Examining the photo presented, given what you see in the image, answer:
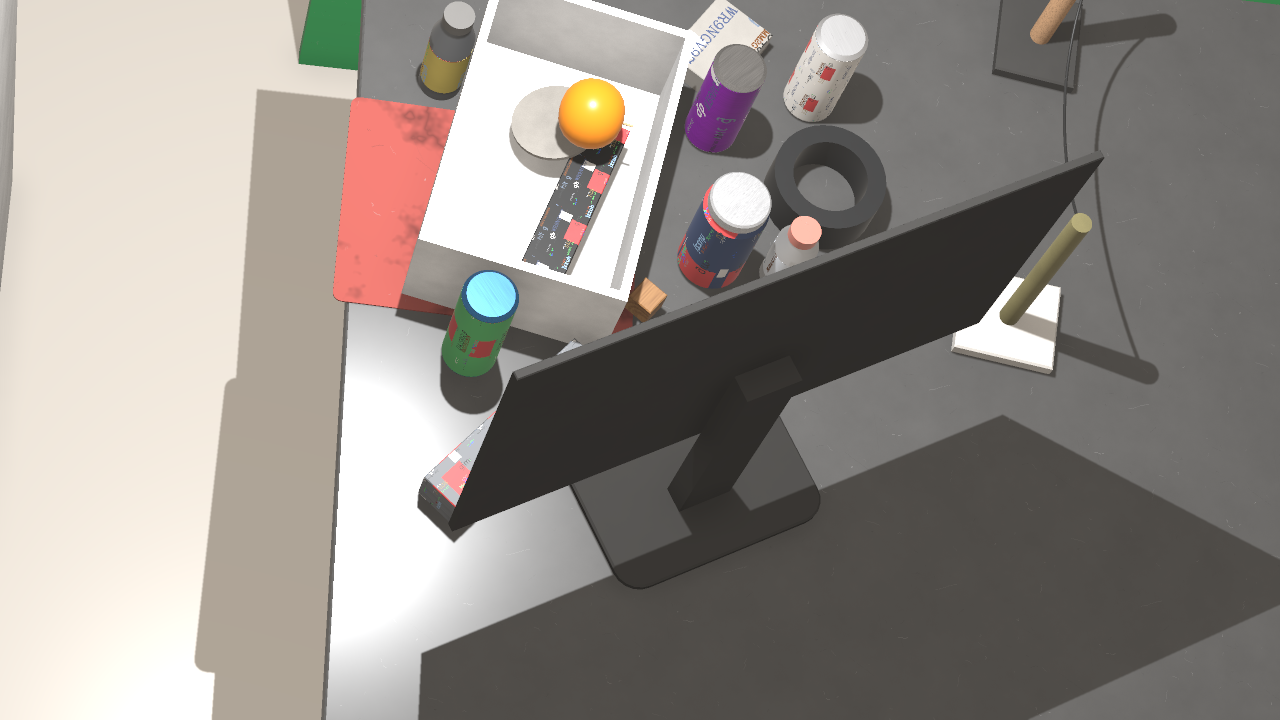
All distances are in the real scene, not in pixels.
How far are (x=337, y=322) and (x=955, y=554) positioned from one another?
3.465 feet

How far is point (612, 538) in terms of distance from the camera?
8.879 feet

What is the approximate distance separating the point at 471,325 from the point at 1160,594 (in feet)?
2.372

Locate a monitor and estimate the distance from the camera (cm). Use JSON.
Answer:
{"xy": [743, 384], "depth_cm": 249.5}

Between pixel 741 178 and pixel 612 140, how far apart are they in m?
0.140

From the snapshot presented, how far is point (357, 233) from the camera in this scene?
278.6 cm

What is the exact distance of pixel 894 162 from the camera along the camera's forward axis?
2.943 metres

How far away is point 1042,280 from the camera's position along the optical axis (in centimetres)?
278.4

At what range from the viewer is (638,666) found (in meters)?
2.672

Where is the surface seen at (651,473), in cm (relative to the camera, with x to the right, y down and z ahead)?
(1.1, 10.7, 274.1)

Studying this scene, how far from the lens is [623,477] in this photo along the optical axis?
2.733 meters

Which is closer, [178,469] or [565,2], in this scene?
[565,2]

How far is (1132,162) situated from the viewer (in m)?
3.003

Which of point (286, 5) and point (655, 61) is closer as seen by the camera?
point (655, 61)

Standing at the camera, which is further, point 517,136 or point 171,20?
point 171,20

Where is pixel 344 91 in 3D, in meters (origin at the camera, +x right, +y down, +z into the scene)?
(-0.375, -0.341, 3.694)

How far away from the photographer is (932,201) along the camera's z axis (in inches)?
115.53

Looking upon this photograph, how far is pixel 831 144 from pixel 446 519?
0.551m
